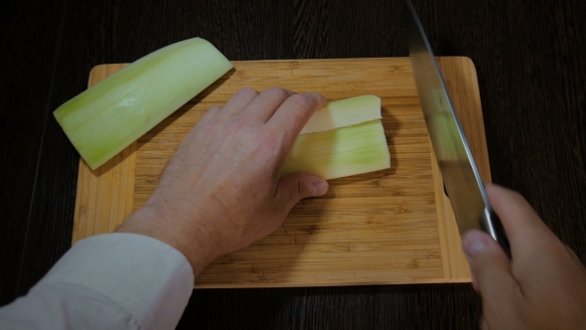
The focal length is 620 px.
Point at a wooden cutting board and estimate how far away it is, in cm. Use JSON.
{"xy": [339, 219], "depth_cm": 53.4}
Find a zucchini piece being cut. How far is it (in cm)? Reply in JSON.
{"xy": [139, 97], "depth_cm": 54.6}
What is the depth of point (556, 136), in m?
0.596
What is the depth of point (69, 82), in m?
0.617
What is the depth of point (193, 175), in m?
0.461
